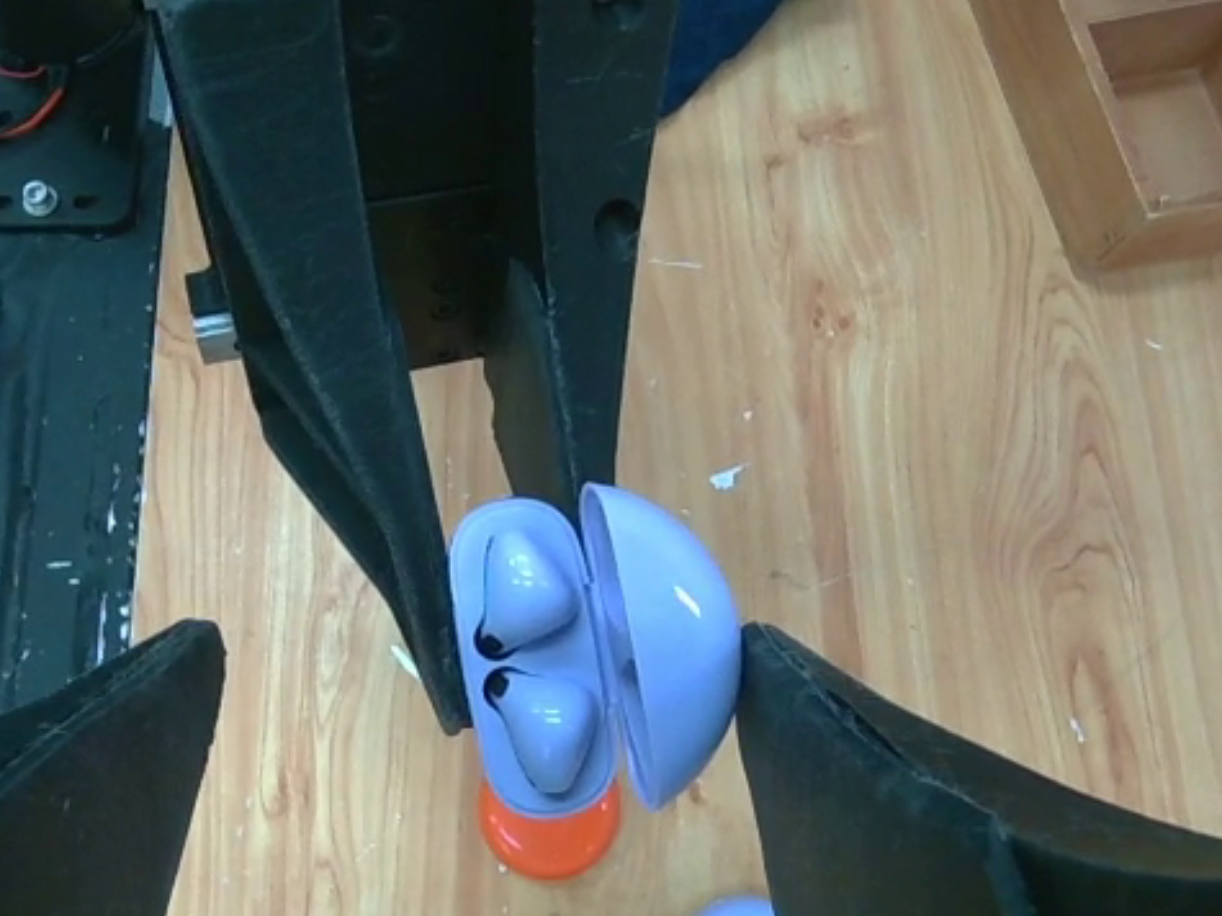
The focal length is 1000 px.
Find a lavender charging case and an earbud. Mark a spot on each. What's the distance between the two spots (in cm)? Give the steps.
Lavender charging case: pixel (636, 677), depth ≈ 13.7 cm
Earbud: pixel (551, 716), depth ≈ 14.3 cm
Difference across the image ≈ 1.3 cm
Depth difference = 14.3 - 13.7 = 0.6 cm
Straight-line distance = sqrt(difference across the image^2 + depth difference^2) = sqrt(1.3^2 + 0.6^2) = 1.4 cm
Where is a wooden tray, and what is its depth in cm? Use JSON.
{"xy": [1174, 81], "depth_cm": 43.5}
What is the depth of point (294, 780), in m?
0.358
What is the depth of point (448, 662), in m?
0.164
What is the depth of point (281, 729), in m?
0.362
